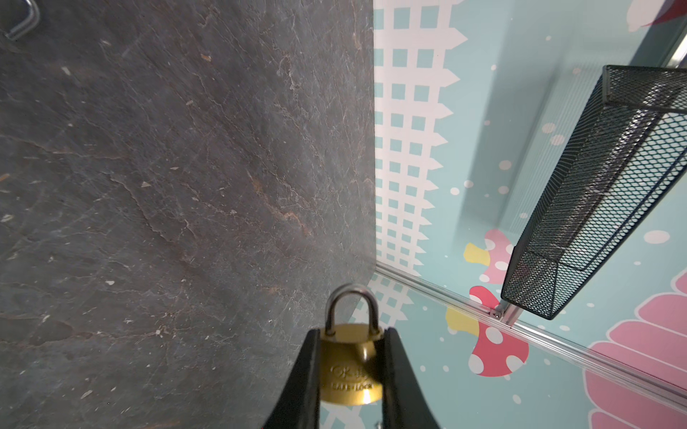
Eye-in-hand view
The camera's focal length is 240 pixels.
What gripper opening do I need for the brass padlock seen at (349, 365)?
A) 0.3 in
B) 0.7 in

B

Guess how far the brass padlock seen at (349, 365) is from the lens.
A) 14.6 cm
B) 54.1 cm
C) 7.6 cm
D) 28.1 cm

C

